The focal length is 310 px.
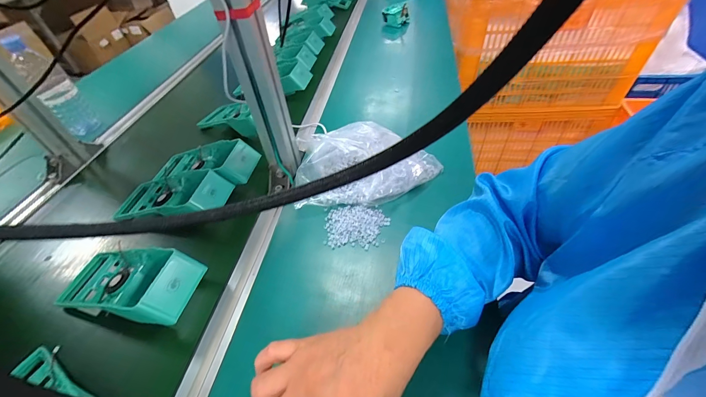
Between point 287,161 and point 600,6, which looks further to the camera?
point 600,6

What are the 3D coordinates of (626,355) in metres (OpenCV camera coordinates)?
(0.157, 0.090, 0.176)

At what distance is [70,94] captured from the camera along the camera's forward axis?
653mm

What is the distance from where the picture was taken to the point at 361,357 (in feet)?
0.793

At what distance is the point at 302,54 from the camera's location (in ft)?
2.607

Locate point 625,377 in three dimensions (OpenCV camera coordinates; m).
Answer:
(0.155, 0.102, 0.173)

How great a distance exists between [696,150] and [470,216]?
6.82 inches

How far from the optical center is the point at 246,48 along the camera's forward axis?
37.0 centimetres

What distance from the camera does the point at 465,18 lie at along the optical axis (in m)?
1.019

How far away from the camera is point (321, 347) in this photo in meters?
0.255

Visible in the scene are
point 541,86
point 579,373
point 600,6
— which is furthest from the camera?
point 541,86

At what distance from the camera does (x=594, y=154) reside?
25.2 cm

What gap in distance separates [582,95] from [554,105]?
0.093 meters

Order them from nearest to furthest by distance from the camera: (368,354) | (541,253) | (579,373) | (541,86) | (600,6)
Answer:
(579,373) < (368,354) < (541,253) < (600,6) < (541,86)

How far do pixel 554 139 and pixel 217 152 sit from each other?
1372mm

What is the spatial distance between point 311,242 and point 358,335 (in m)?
0.195

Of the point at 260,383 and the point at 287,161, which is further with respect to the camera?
the point at 287,161

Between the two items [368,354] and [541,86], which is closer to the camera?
[368,354]

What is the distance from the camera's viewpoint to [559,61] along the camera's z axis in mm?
1068

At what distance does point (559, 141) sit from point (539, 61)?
0.418 m

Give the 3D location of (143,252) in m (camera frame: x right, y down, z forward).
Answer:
(-0.282, 0.073, 0.412)

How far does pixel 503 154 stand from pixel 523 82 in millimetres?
346

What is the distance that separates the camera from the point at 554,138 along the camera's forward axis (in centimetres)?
132.0
